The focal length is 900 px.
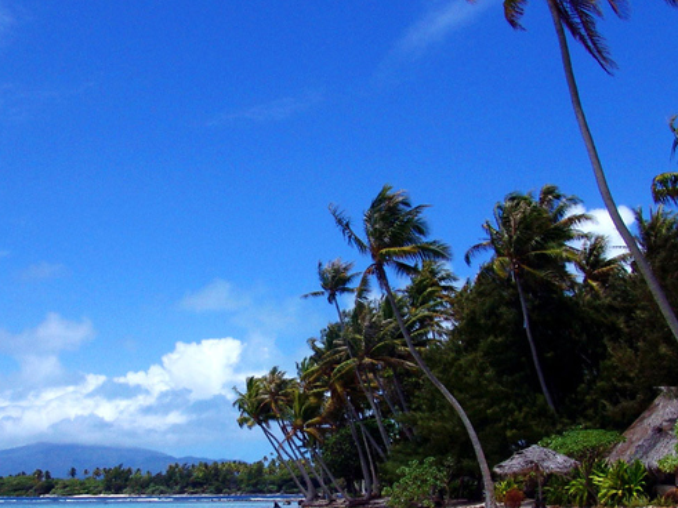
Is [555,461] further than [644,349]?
No

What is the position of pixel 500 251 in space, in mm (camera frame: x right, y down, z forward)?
(5265, -65, 29592)

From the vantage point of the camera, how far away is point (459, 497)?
106 ft

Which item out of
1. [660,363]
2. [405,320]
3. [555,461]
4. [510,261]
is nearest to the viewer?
[555,461]

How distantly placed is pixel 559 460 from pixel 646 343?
6.07 m

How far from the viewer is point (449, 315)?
1572 inches

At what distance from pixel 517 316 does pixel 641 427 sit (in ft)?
24.9

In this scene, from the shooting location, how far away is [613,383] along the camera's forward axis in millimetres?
27734

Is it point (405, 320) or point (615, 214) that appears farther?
point (405, 320)

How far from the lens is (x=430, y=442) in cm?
3155

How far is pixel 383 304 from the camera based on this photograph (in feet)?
138

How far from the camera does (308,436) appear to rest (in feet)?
172

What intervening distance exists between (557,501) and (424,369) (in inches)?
215

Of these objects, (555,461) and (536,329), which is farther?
(536,329)

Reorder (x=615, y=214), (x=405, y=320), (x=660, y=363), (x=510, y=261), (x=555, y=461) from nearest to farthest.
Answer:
(x=615, y=214)
(x=555, y=461)
(x=660, y=363)
(x=510, y=261)
(x=405, y=320)

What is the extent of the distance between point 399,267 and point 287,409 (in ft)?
83.4

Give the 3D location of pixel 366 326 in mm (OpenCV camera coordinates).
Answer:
(1035, 2720, 33696)

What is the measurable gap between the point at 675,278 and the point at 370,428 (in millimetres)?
25051

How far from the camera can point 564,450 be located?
2320 cm

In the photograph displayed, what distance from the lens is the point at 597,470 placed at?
2323 cm

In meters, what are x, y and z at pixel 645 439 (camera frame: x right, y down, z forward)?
(7.66, 4.65, 22.89)

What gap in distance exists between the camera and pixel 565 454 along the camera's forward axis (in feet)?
76.9

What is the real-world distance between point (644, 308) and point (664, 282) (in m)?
1.43
